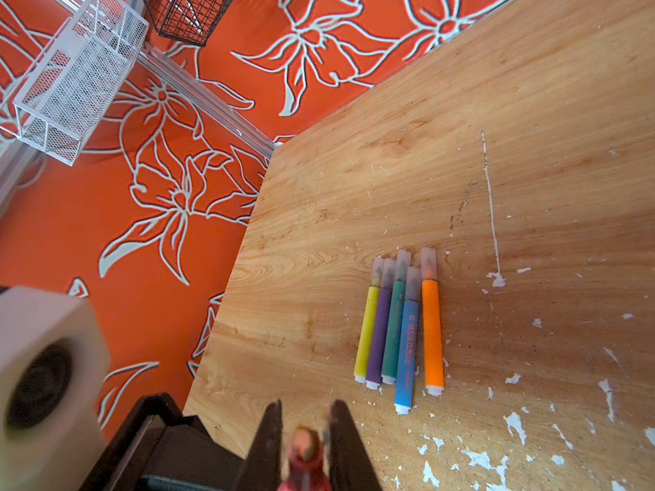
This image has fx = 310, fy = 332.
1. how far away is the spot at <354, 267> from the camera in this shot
42.1 centimetres
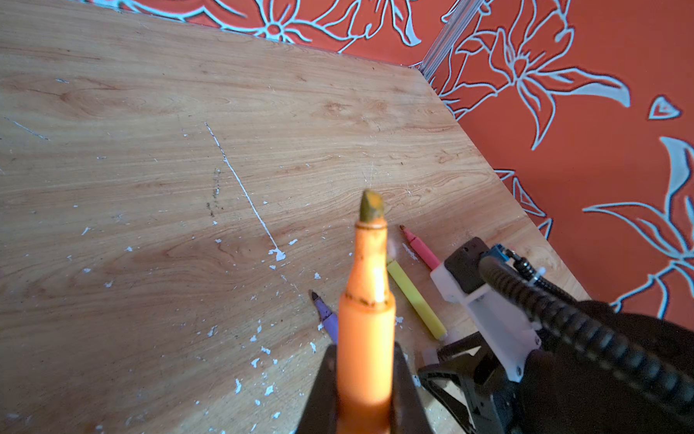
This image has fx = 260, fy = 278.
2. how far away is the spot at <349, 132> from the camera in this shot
42.6 centimetres
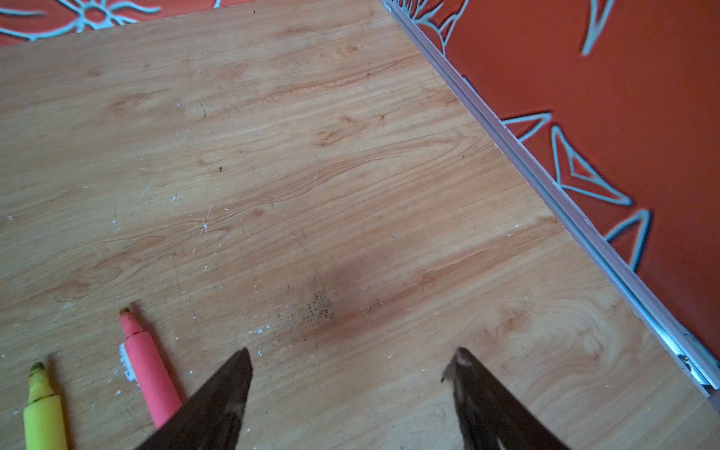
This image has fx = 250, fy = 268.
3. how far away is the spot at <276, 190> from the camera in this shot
24.3 centimetres
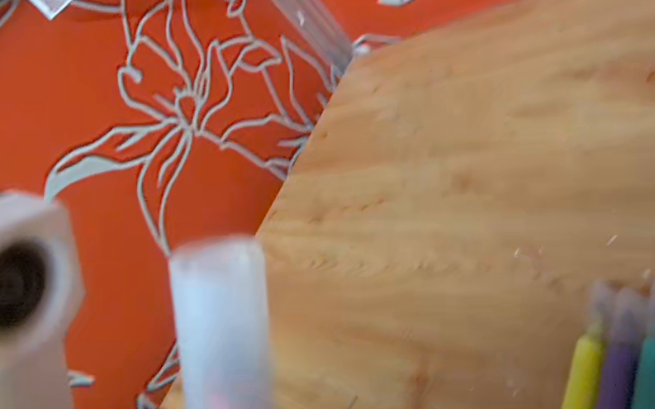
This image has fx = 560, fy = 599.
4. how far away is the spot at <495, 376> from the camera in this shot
40.5 centimetres
